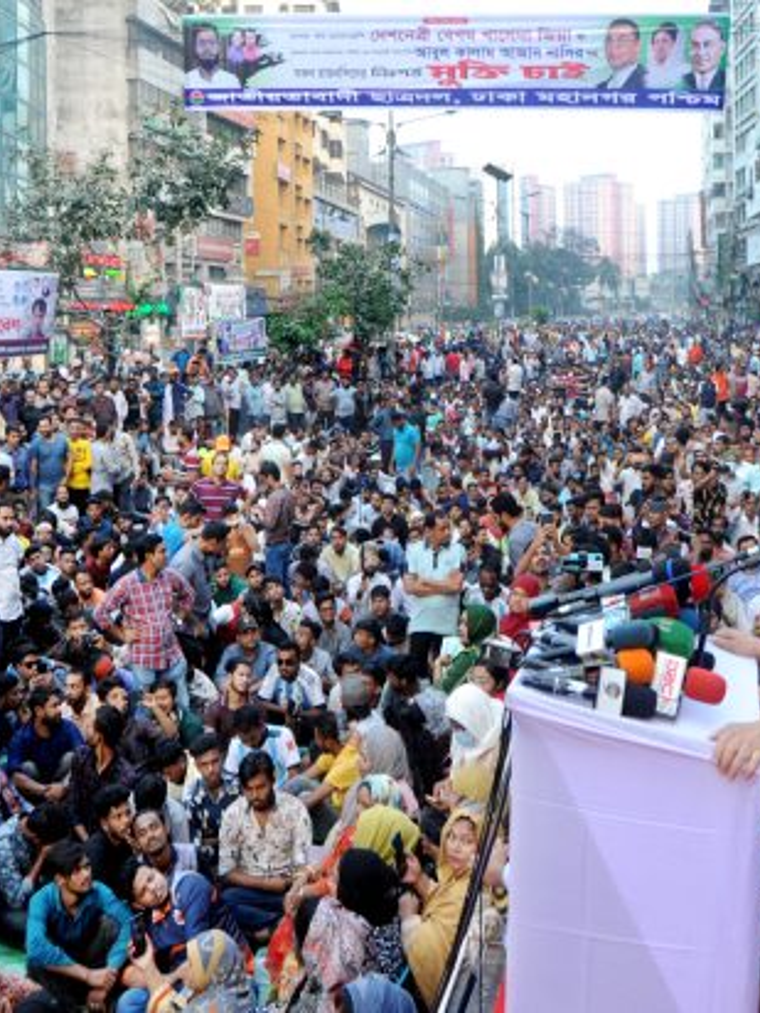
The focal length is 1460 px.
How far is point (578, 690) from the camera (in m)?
2.79
